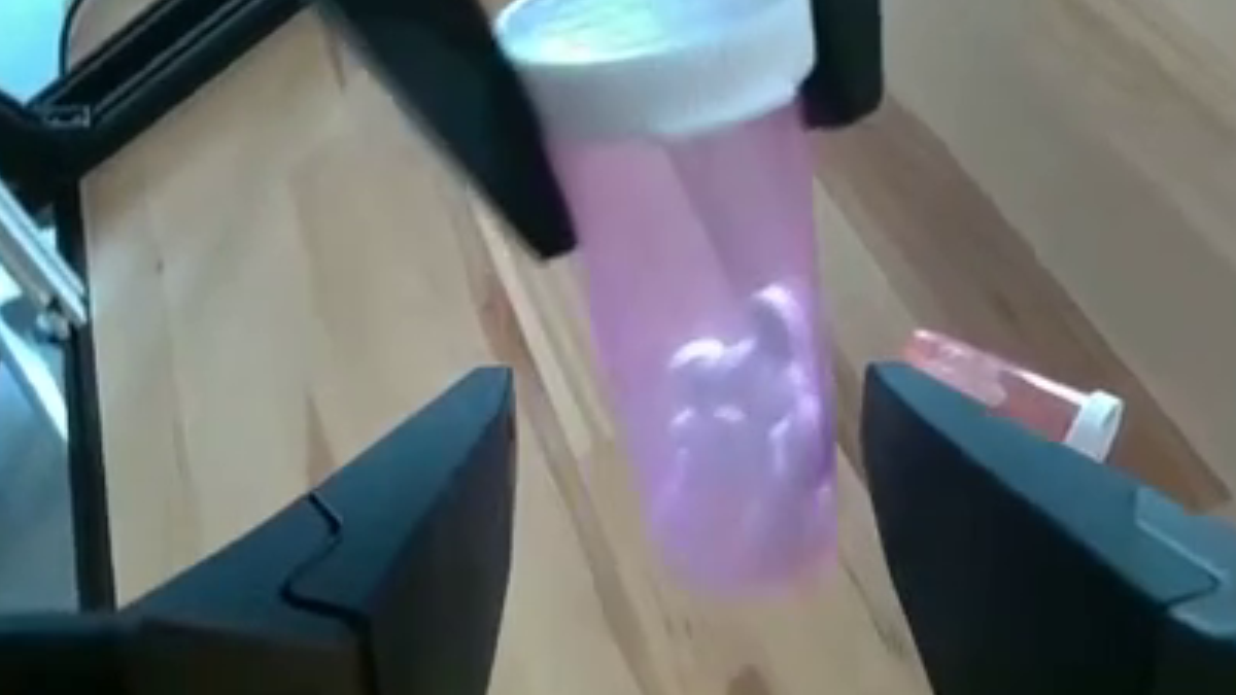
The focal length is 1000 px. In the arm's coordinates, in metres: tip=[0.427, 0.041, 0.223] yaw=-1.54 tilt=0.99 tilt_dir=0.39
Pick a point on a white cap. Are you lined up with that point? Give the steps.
White cap: at (1107, 412)
Spot straight below the gripper: (1024, 659)
Error right in the image ≈ 0.037 m
Error up in the image ≈ 0.061 m
Image right, in the arm's axes = (cos(yaw), sin(yaw)) = (cos(-1.54), sin(-1.54)) = (0.031, -1.000)
Image up, in the arm's axes = (-sin(yaw), cos(yaw)) = (1.000, 0.031)
Move = error right × image right + error up × image up = 0.037 × (0.031, -1.000) + 0.061 × (1.000, 0.031) = (0.062, -0.035) m
Goal = tip + move = (0.427, 0.041) + (0.062, -0.035) = (0.489, 0.006) m
Distance to move = √(0.062² + (-0.035)²) = 0.071 m
Lined up (within 0.02 m)? 0.071 ≥ 0.02, so no
